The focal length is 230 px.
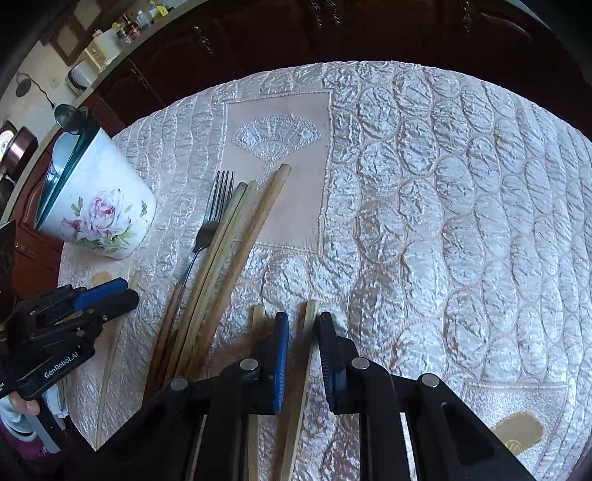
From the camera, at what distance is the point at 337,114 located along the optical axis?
14.5 cm

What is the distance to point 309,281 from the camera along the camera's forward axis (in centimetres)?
13.3

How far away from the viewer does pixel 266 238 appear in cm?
15.1

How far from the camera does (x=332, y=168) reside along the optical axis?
15.2 cm

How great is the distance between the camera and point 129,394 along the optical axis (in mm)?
134

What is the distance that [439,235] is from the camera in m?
0.120

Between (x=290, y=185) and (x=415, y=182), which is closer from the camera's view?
(x=415, y=182)

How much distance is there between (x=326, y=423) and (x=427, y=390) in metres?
0.065

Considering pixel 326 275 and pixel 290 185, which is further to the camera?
pixel 290 185

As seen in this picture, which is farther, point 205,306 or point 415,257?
point 205,306

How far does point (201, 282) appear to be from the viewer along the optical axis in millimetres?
151

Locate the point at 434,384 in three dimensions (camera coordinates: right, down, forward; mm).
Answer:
(48, 43, 62)

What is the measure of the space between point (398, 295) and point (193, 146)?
228 mm

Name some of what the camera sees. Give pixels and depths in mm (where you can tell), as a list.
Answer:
- cup (99, 207)
- quilted worktop (444, 221): 122 mm

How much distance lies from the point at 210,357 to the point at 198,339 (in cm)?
1.5

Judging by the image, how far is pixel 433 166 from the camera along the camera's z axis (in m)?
0.128

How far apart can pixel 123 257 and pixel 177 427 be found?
0.724 ft

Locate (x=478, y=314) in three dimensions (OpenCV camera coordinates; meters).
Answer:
(0.103, 0.029, 0.098)
